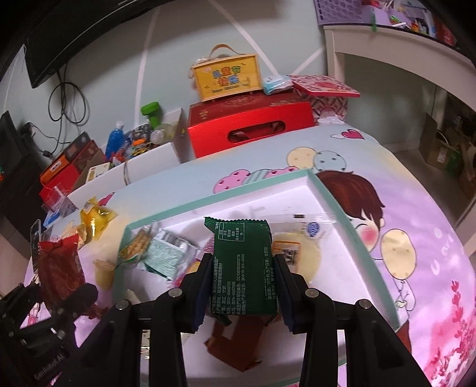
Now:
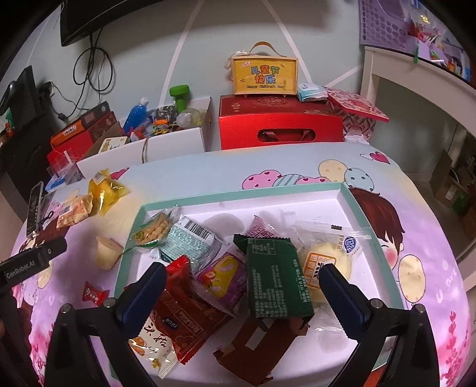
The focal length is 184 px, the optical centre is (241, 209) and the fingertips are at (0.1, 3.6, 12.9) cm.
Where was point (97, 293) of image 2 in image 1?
[100, 310]
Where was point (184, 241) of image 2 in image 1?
[162, 252]
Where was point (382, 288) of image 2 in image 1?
[362, 269]
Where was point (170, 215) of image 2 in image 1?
[150, 231]
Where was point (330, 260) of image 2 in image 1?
[293, 245]
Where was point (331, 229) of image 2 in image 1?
[294, 219]
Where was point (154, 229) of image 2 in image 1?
[135, 246]
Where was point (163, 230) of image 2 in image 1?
[143, 245]
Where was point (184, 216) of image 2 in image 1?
[162, 229]
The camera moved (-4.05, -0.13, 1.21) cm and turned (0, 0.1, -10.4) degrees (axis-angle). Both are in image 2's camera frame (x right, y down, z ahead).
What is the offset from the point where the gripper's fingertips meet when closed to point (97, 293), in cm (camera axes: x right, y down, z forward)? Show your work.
Same point in image 1: (100, 310)
Lens distortion: too large to triangulate
Estimated depth ≈ 16.0 cm
Right of the camera ≈ -18.2 cm
Down from the camera ≈ 10.6 cm
Offset = (right, down, depth) - fingertips = (-18.2, 10.6, 16.0) - (0.1, 3.6, 12.9) = (-18.3, 7.0, 3.1) cm
Would closing now pinch that exact spot? no
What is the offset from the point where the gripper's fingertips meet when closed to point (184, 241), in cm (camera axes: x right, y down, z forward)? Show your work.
Same point in image 1: (162, 252)
Lens distortion: too large to triangulate
Estimated depth ≈ 18.9 cm
Right of the camera ≈ -6.1 cm
Down from the camera ≈ 3.4 cm
Offset = (right, down, depth) - fingertips = (-6.1, 3.4, 18.9) - (0.1, 3.6, 12.9) = (-6.2, -0.2, 6.0) cm
Would closing now pinch that exact spot? no
